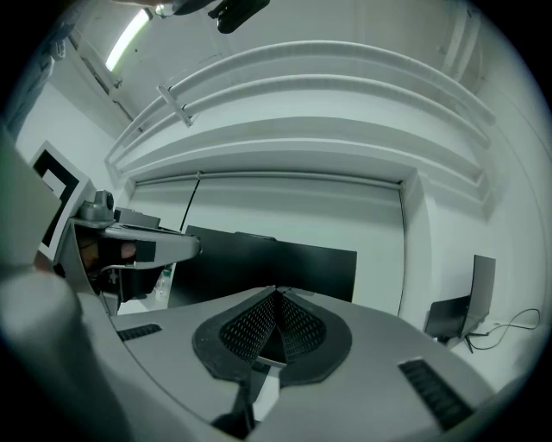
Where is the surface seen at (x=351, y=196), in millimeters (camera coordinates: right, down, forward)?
(507, -180, 801)

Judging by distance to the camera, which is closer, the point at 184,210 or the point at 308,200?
the point at 308,200

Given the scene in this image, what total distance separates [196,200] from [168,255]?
1.167m

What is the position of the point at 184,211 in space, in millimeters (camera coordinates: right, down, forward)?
(-859, -113, 1074)

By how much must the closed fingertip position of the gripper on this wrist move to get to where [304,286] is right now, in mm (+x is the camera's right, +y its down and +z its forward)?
(73, 91, 172)

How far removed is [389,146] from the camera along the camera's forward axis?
25.99 inches

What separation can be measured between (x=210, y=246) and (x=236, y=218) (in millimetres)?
575

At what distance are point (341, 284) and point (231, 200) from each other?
0.925 metres

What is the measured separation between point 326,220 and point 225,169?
0.913m

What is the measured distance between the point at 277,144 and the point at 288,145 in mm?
77

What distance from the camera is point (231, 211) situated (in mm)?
952

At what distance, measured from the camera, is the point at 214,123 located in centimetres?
89.6

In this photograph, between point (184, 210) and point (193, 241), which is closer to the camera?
point (193, 241)

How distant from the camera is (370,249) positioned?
0.685 meters

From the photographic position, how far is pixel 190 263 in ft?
1.175

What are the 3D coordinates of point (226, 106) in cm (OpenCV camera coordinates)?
(-46.4, -108.8, 93.7)

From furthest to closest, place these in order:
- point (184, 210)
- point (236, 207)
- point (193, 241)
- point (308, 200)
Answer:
point (184, 210)
point (236, 207)
point (308, 200)
point (193, 241)

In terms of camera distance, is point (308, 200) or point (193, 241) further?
point (308, 200)

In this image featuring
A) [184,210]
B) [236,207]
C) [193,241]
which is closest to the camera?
[193,241]

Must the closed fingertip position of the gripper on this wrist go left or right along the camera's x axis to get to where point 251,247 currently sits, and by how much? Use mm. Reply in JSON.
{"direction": "left", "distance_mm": 58}

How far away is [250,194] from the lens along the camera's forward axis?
3.150ft

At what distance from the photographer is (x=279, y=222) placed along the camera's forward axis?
85.0cm

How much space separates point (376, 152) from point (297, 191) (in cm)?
58.2

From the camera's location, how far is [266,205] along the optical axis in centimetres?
90.5

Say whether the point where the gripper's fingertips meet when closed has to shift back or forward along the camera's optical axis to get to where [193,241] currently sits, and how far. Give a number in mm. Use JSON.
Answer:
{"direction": "forward", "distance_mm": 34}

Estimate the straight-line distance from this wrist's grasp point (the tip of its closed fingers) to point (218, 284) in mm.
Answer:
282

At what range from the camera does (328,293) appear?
0.263m
